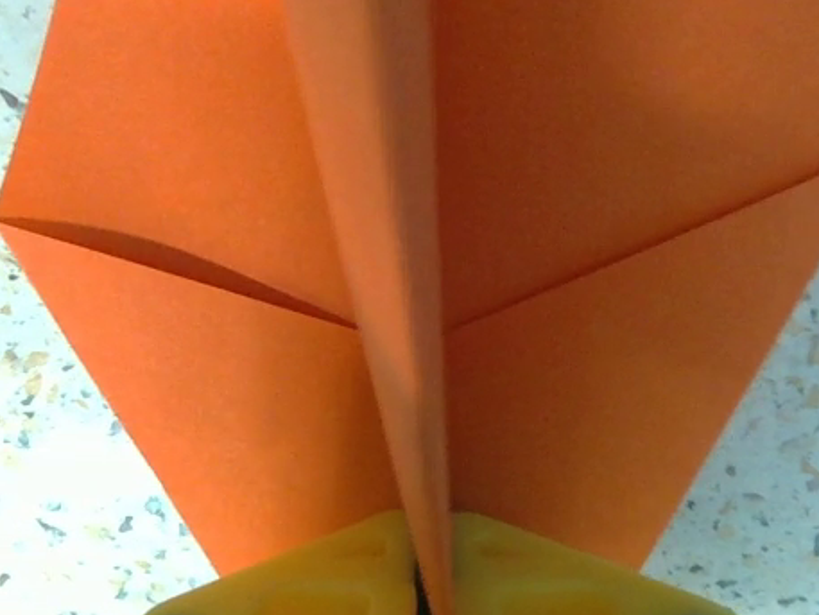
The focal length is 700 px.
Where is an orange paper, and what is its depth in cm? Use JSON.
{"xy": [438, 173], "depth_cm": 7.9}
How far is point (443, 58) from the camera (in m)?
0.077
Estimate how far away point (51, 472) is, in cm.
9.4
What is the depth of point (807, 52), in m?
0.078
